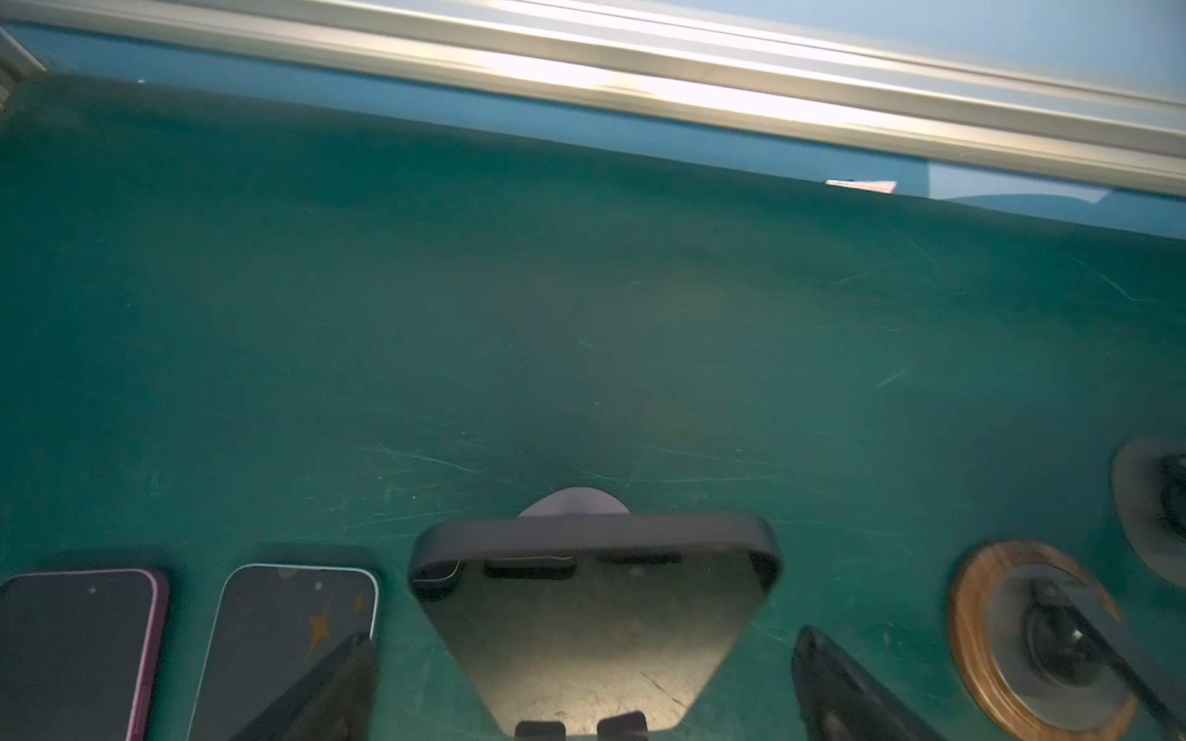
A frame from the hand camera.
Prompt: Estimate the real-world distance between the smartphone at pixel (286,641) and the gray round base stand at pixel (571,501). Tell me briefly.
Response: 6 in or so.

